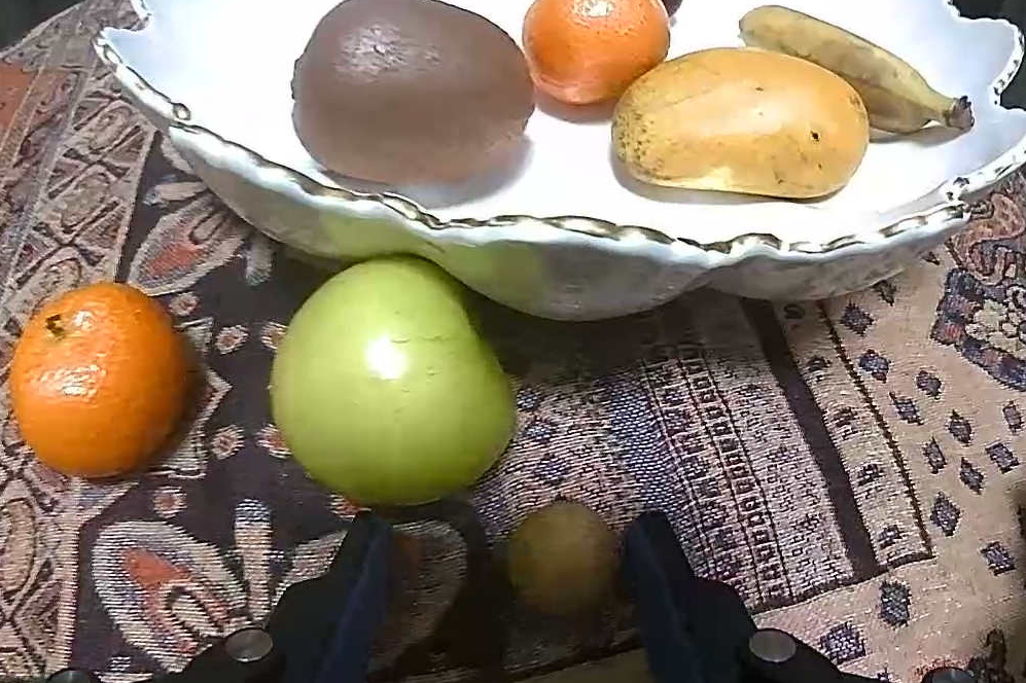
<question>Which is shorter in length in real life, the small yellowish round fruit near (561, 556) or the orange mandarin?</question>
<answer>the small yellowish round fruit</answer>
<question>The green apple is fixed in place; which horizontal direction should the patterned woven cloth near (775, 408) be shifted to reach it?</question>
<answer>left</answer>
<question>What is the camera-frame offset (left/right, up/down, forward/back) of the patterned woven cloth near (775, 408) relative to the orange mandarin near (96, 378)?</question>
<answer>154 mm right, 8 mm down, 30 mm forward</answer>
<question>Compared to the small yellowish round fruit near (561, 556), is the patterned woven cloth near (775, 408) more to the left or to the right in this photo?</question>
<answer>right</answer>
